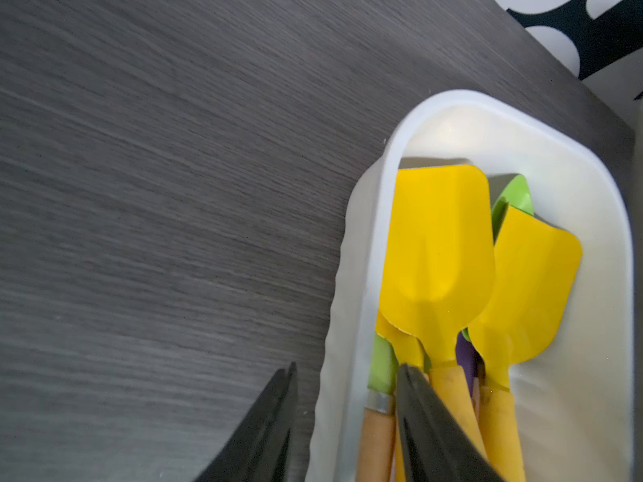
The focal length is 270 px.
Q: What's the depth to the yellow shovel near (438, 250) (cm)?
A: 13.2
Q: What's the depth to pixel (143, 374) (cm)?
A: 12.4
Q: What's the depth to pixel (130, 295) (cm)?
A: 12.4
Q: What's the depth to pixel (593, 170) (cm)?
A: 13.8
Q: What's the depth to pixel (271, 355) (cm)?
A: 14.1
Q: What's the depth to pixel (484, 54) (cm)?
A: 20.4
